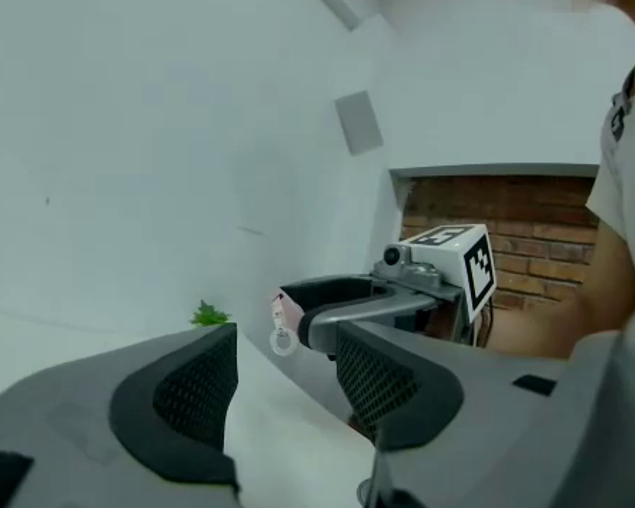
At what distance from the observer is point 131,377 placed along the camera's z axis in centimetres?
4.2

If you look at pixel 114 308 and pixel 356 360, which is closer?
pixel 356 360

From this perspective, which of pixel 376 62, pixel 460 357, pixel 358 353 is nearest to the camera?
pixel 460 357

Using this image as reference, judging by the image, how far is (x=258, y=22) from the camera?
1.340ft

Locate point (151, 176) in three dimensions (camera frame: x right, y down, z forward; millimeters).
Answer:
(-339, -154, 345)

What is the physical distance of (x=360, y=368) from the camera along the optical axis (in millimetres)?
85

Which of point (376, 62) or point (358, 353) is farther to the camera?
point (376, 62)

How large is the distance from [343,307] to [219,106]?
53.7 cm

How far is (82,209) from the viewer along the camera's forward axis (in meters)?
0.258

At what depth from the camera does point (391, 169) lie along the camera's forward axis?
29.79 inches

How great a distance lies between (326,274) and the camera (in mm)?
810

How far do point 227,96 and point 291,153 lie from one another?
0.249m

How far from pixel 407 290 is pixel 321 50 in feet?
2.959

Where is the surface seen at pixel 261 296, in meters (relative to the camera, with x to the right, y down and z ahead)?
(-0.160, 0.126, 0.619)

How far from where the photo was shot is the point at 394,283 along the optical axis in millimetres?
195

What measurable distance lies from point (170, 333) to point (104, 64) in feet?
2.048

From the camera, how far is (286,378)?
46.1cm

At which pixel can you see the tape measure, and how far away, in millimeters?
(281, 311), 132 millimeters
